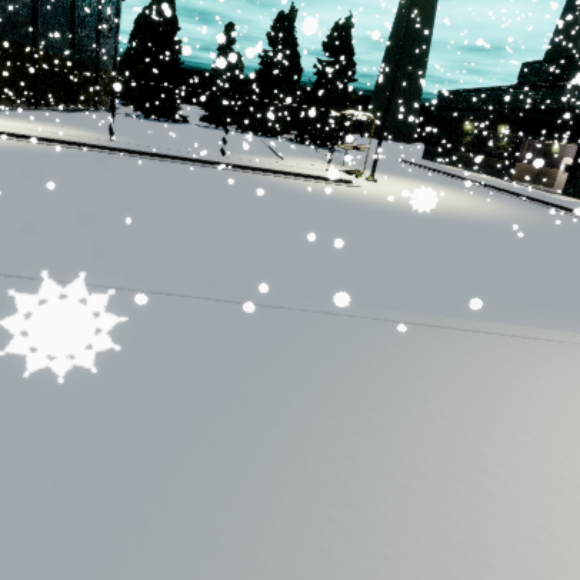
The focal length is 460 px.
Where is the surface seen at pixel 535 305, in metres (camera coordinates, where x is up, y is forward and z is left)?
(-0.21, 9.06, -4.44)

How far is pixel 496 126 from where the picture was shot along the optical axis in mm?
42257

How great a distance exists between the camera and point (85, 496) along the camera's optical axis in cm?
278

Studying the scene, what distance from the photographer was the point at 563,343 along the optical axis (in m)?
6.73

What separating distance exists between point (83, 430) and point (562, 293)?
32.4ft

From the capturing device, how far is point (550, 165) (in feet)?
126

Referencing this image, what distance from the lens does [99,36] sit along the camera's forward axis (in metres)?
52.4

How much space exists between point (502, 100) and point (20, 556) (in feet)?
158

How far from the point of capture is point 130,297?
214 inches

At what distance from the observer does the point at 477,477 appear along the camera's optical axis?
3.76m

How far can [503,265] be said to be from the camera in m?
11.7

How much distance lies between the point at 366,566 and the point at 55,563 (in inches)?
67.2

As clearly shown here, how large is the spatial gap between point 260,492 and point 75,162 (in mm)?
15683

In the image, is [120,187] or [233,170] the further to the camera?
[233,170]

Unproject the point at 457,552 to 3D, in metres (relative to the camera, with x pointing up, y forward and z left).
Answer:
(-1.57, 3.08, -0.99)

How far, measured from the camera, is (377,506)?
3.25 m

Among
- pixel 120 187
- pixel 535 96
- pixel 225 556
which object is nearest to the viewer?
pixel 225 556

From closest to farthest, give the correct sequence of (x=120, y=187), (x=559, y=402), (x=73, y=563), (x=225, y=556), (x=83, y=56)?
1. (x=73, y=563)
2. (x=225, y=556)
3. (x=559, y=402)
4. (x=120, y=187)
5. (x=83, y=56)

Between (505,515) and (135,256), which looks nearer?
(505,515)

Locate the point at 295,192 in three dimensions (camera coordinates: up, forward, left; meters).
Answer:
(3.76, 17.08, -0.12)

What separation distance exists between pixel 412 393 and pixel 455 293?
4.65 m

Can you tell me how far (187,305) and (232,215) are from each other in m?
6.60

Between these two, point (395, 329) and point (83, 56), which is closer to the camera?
point (395, 329)
